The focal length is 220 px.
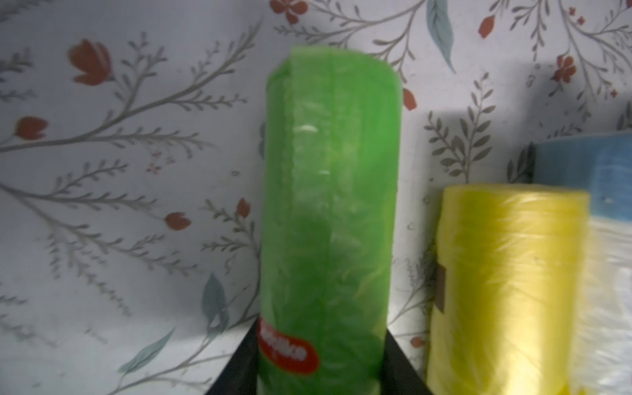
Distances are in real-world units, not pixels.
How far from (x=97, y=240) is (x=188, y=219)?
0.119 ft

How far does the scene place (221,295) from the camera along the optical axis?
0.098 metres

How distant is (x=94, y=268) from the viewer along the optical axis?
0.298 ft

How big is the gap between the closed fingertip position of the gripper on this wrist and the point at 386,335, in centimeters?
3.1

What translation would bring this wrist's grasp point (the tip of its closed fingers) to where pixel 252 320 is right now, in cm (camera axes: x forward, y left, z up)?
(0.5, 2.8, -0.2)

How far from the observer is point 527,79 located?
0.105m

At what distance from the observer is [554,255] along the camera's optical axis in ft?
0.238

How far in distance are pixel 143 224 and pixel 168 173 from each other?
0.074ft

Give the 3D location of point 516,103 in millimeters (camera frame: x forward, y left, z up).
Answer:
(106, -97, 42)

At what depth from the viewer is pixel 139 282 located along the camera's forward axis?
0.306ft

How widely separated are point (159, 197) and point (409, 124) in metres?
0.112

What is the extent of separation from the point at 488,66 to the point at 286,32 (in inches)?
3.67

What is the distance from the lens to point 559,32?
105 mm

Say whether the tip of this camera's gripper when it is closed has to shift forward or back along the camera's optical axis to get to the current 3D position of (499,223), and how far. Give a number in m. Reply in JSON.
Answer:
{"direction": "back", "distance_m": 0.019}

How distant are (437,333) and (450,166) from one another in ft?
0.232

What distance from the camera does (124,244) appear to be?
3.60 inches

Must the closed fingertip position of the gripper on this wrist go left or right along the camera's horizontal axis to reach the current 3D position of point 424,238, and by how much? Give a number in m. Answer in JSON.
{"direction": "right", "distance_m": 0.052}

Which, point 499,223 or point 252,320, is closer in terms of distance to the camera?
point 499,223

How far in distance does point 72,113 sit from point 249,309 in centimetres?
10.2

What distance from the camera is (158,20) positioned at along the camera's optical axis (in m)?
0.086

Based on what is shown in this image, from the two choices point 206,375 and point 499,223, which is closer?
point 499,223

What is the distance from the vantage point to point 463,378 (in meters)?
0.083

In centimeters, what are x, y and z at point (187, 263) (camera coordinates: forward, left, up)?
(9.5, 5.5, -2.7)

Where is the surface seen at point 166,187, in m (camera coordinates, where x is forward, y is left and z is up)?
(0.091, 0.061, 0.003)
